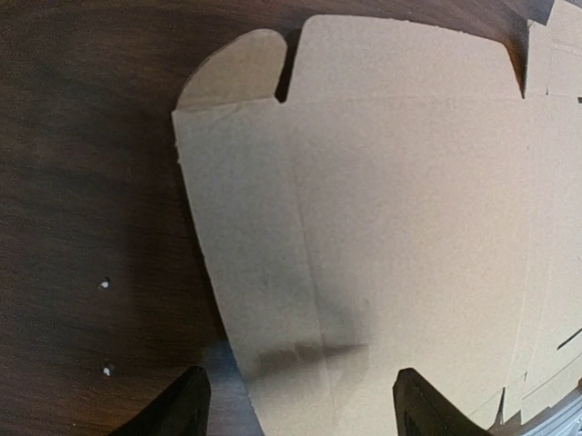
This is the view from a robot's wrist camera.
Where along the depth axis is the spot at pixel (276, 239), counting from the camera (millimetres)? Just the number.
Answer:
101
Camera-to-spot at pixel (88, 386) range (millimetres)? Just the number.
Answer:
91
From the camera, how far is the spot at pixel (254, 292) (millimetres)? Just the number.
Answer:
102
how far is the spot at pixel (276, 239) from the spot at pixel (240, 207) in real life
Report lengths in millimetres. Just the number.
Answer:
16
If I'm looking through this camera, how far away is the spot at pixel (240, 207) (millimetres)? Just the number.
Answer:
95
So how far away from us is the spot at pixel (418, 401) in this picture (millimetres)? Just the number.
Answer:
72
